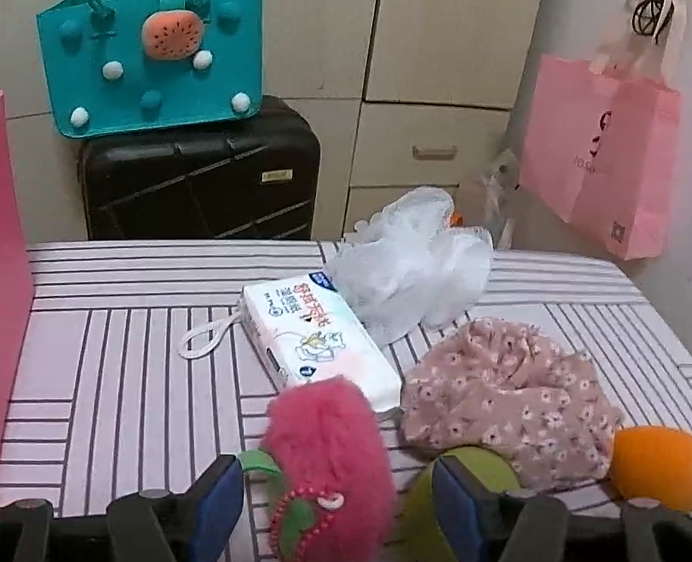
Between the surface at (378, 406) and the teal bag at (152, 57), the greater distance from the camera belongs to the teal bag at (152, 57).
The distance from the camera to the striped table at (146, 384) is 23.0 cm.
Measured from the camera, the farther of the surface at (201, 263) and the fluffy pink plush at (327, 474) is the surface at (201, 263).
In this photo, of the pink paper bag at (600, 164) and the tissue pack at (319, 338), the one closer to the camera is the tissue pack.
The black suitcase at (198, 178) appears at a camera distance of 77.3 cm.
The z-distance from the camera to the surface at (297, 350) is 23.1 cm.
